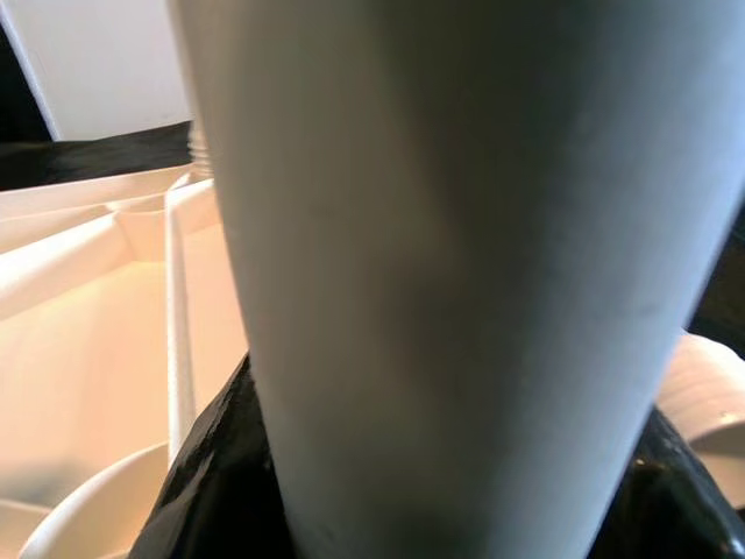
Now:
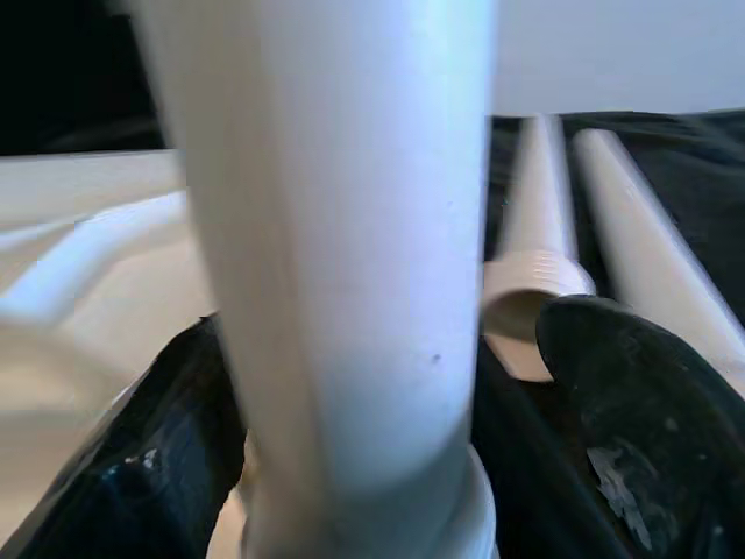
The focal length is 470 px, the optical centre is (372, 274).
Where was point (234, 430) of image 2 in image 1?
on the gripper
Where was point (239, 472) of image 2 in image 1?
on the gripper
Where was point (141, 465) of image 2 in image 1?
moved
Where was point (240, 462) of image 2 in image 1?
on the gripper
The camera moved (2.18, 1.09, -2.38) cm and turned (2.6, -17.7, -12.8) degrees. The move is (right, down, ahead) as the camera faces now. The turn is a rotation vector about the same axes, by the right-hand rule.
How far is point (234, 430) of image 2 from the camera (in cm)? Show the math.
Match in image 1: it moves with the camera, so can't triangulate
Depth ≈ 7.2 cm
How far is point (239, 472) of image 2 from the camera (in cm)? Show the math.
Match in image 1: it moves with the camera, so can't triangulate
Depth ≈ 7.6 cm
